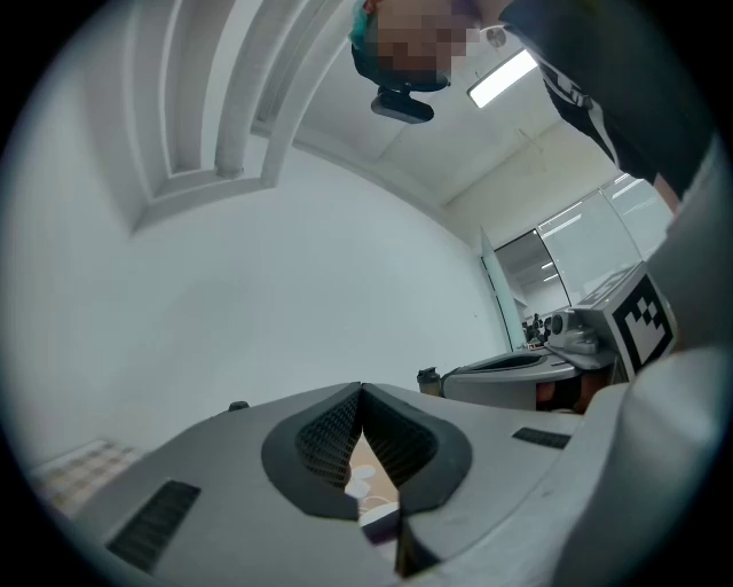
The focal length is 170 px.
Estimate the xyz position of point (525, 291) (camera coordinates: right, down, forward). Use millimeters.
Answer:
(2356, -16, 2047)

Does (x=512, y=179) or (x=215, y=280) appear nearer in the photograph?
(x=215, y=280)

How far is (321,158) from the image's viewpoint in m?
1.106

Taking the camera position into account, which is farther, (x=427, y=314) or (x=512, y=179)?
(x=512, y=179)

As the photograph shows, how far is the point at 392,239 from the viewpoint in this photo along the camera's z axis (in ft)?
3.915

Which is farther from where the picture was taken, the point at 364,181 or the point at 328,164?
the point at 364,181

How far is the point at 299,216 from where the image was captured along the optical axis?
800 millimetres

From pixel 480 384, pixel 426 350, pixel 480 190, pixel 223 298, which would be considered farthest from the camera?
pixel 480 190

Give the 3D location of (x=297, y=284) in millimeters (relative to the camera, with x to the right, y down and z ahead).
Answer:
(-283, -32, 670)

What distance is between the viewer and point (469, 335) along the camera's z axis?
4.451 feet

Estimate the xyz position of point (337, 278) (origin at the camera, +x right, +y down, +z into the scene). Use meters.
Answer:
(-0.140, -0.070, 0.796)

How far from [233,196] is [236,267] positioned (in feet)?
1.255

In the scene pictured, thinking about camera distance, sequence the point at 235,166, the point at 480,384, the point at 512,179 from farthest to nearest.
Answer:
the point at 512,179
the point at 235,166
the point at 480,384

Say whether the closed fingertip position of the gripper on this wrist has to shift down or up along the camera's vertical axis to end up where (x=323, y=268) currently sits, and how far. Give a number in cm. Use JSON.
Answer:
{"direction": "up", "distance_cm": 16.4}

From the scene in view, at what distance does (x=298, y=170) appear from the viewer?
919mm

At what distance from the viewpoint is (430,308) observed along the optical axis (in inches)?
44.94

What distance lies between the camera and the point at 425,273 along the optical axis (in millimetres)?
1284

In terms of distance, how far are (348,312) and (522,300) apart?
2738 mm

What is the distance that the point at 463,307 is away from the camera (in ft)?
4.824

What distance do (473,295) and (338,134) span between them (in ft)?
7.890

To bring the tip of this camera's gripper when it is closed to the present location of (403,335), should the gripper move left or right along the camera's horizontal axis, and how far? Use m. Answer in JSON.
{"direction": "right", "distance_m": 0.190}

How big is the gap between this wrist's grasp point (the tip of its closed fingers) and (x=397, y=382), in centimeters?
77.5

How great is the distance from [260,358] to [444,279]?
144.9 centimetres

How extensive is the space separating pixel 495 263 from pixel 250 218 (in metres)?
2.580

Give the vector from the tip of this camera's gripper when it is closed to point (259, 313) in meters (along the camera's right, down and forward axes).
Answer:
(-0.386, 0.019, 0.437)

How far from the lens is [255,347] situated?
0.501 metres

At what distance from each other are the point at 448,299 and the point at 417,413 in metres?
1.442
